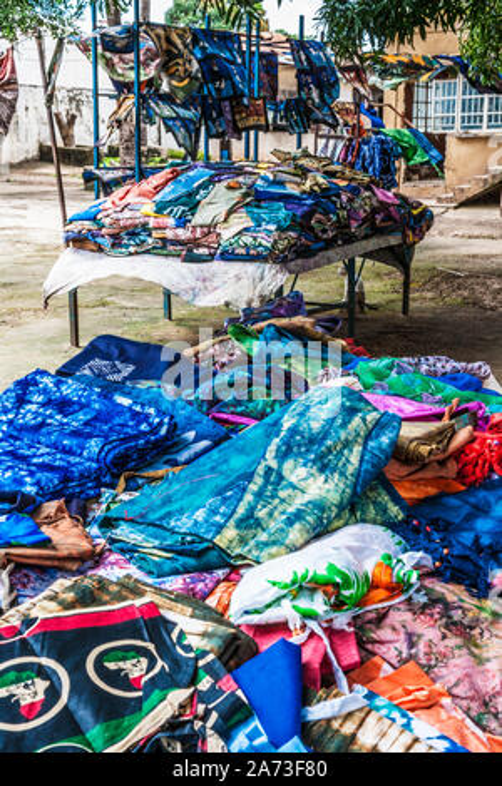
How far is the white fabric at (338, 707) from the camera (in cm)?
173.9
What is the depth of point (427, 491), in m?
2.71
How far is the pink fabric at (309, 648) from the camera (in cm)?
198.0
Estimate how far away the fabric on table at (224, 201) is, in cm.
468.4
